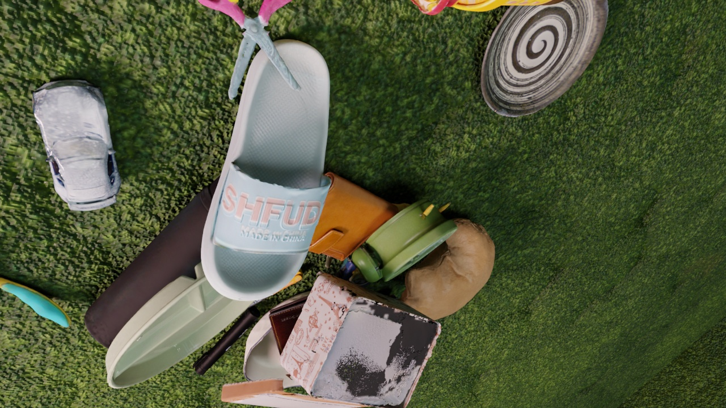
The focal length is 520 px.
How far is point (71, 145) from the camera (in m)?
0.43
